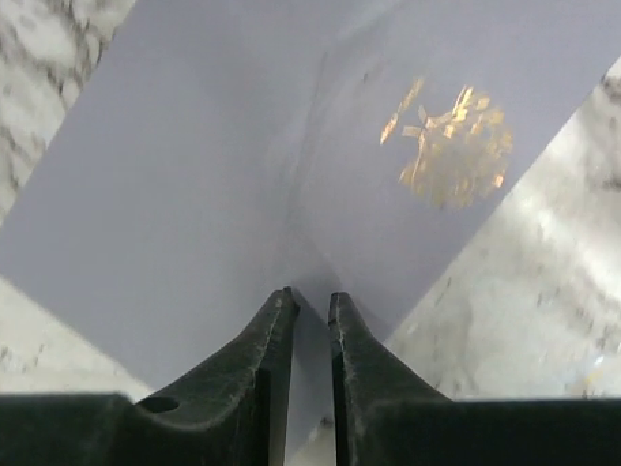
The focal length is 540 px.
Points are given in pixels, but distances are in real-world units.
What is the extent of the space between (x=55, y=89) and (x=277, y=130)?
6.5 centimetres

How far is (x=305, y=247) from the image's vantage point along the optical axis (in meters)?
0.151

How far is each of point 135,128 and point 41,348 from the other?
0.075 m

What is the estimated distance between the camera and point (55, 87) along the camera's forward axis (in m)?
0.155

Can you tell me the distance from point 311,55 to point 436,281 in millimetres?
70

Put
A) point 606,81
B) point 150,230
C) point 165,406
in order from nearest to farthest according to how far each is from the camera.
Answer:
point 165,406 < point 606,81 < point 150,230

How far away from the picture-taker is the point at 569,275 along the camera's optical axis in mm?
142

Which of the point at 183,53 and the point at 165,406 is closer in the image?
the point at 165,406

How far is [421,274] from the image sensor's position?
0.148 meters

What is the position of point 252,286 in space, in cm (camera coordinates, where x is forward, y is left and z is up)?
(15.5, 1.7, -1.6)

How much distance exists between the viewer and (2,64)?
15.6 centimetres

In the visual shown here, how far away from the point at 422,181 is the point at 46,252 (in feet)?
0.371

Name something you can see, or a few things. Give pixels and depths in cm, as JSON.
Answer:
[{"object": "grey envelope", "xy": [303, 121], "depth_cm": 14.6}]

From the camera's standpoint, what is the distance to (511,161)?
0.139 meters

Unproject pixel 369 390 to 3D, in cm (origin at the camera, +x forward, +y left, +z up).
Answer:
(8.0, -0.9, -2.4)

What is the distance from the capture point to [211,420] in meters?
0.065

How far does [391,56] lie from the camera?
139 millimetres

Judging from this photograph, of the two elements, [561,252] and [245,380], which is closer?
[245,380]
